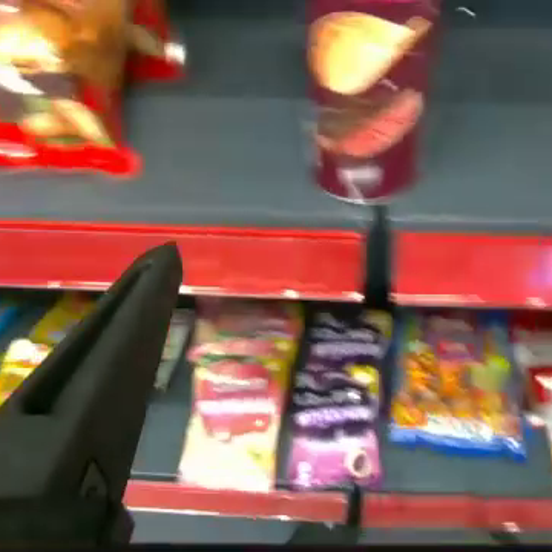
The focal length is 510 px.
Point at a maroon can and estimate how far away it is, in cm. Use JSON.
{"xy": [370, 36], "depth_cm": 22.7}
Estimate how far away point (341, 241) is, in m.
0.279
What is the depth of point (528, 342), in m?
0.715
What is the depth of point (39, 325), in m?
0.732
